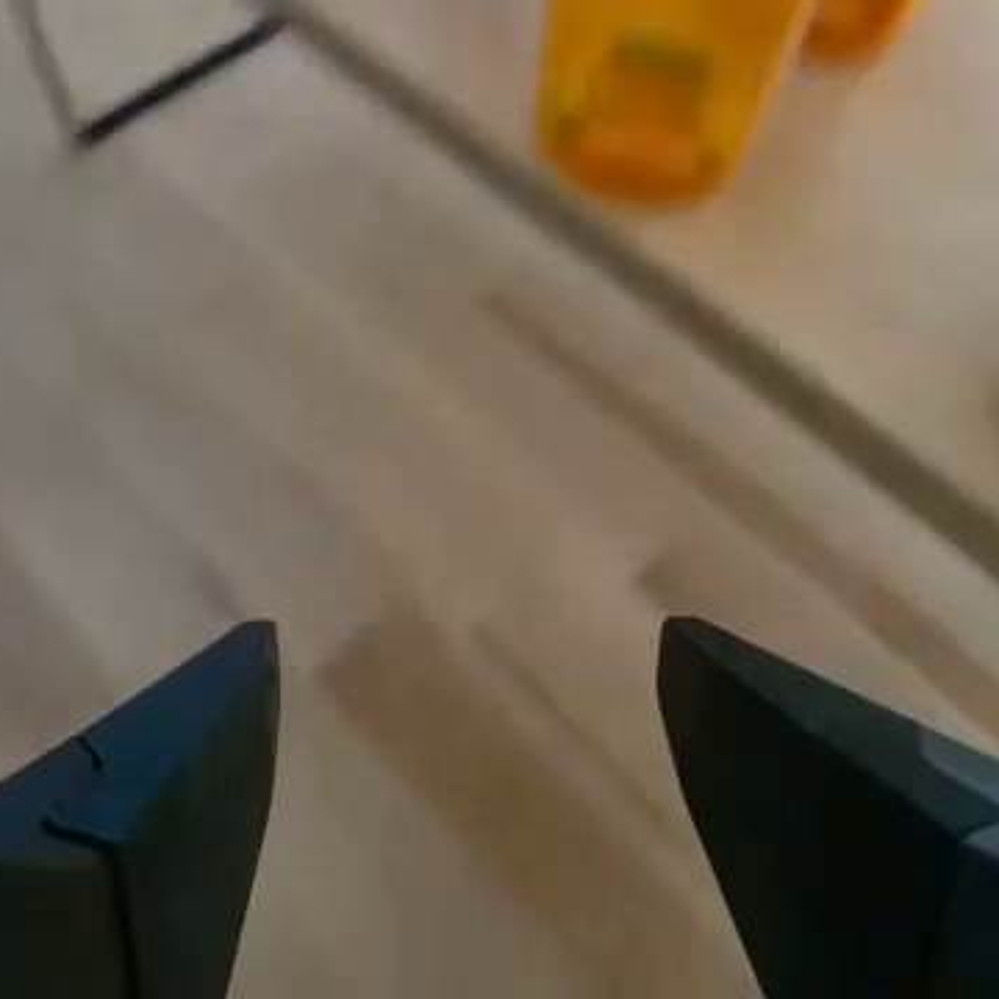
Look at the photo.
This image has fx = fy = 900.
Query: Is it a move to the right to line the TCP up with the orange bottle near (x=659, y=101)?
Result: yes
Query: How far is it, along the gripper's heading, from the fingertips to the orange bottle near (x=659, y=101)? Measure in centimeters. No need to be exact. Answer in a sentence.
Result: The fingertips would come level with the orange bottle near (x=659, y=101) after a forward move of 7 cm.
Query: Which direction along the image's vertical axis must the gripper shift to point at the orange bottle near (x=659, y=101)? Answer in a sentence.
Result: The gripper, to aim squarely at the orange bottle near (x=659, y=101), must move in the image up.
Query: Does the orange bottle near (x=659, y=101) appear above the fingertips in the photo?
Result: Yes.
